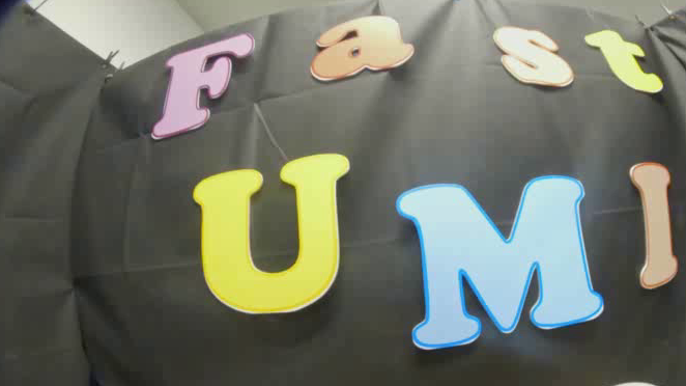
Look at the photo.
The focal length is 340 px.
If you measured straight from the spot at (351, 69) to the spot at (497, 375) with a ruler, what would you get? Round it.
approximately 36 inches
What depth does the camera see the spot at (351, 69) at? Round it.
approximately 35 inches
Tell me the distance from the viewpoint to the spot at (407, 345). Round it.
approximately 21 inches
